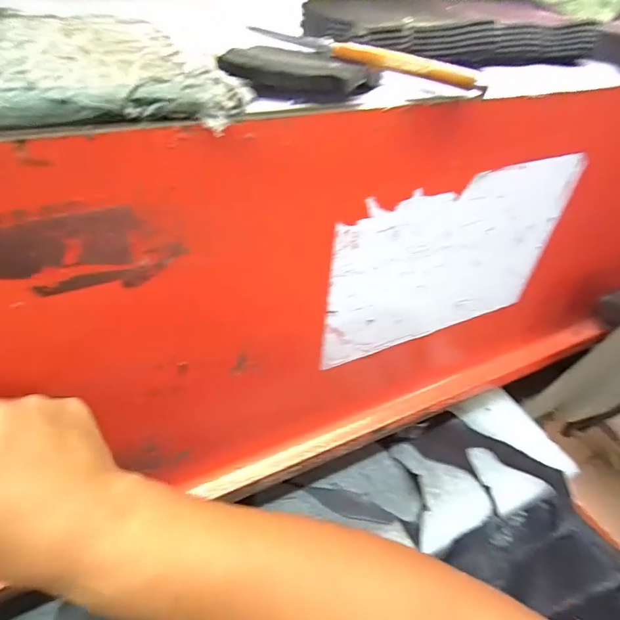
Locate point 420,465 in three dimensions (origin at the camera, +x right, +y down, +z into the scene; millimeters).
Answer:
(129, 183, 511)

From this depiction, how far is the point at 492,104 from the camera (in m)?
0.295

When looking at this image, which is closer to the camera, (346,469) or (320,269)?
(320,269)

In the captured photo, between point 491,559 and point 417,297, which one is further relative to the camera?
point 491,559

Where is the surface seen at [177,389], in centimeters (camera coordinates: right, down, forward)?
(-10.3, 6.2, 33.6)

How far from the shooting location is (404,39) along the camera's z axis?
327 mm

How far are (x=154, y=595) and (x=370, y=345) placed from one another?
25.9 centimetres

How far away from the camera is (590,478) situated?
1752mm

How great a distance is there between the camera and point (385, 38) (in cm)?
32.8

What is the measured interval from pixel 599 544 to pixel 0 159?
24.75 inches

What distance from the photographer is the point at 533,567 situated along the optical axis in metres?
0.467

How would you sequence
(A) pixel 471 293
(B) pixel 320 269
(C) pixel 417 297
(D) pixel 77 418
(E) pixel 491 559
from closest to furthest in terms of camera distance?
(D) pixel 77 418 < (B) pixel 320 269 < (C) pixel 417 297 < (A) pixel 471 293 < (E) pixel 491 559

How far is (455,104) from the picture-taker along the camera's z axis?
0.915 feet

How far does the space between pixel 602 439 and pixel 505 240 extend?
175.4cm

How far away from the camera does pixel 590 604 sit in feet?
1.414

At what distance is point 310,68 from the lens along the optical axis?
24.9 cm

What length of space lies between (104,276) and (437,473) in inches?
16.86

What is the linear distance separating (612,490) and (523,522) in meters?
1.533

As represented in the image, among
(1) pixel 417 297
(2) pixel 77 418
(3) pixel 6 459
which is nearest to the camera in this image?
(3) pixel 6 459

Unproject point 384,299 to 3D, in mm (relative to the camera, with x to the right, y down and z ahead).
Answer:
(64, -9, 371)

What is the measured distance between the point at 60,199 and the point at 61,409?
0.357 feet

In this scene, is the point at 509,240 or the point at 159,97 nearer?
the point at 159,97

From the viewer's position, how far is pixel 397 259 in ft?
1.126
